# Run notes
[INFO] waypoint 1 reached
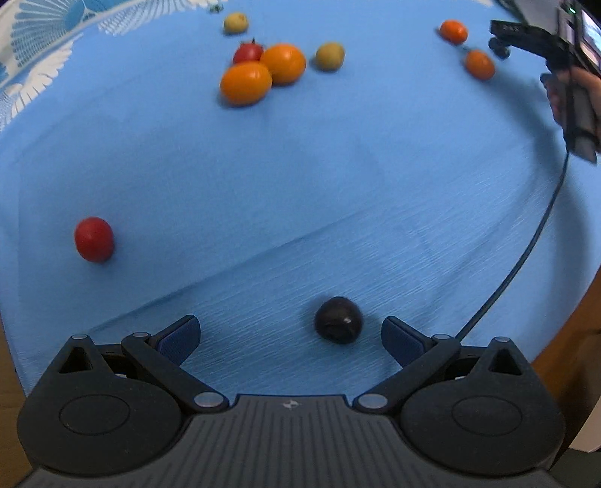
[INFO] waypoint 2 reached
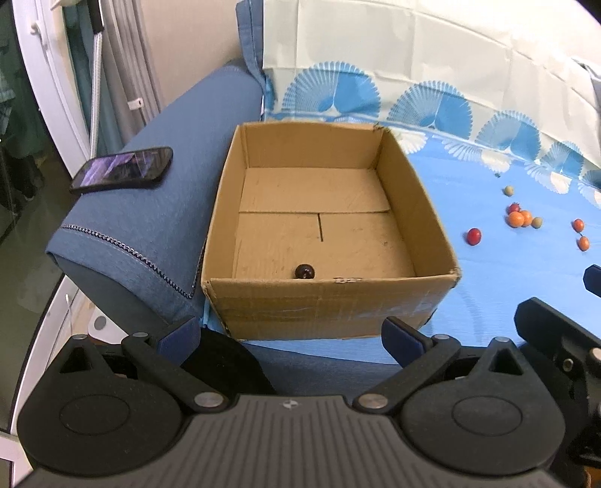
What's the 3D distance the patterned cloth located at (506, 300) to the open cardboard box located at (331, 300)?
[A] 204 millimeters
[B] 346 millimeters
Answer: [B]
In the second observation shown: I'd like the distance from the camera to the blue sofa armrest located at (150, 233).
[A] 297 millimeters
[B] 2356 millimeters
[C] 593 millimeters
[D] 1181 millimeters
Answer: [A]
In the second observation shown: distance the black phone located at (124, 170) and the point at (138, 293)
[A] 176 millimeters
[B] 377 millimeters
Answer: [A]
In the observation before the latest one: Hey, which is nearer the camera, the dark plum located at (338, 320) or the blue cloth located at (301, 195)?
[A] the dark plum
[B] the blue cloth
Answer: [A]
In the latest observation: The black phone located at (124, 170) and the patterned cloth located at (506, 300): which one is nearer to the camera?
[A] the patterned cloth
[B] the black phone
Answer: [B]
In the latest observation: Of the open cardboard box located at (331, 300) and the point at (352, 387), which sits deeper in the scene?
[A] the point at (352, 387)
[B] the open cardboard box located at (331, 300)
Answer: [A]
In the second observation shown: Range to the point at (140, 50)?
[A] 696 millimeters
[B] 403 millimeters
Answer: [A]
